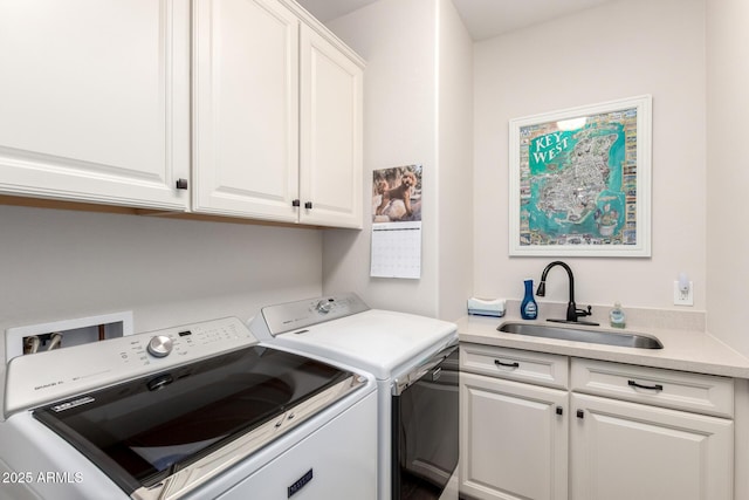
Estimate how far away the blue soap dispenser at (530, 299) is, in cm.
197.8
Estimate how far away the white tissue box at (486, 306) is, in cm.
203.7
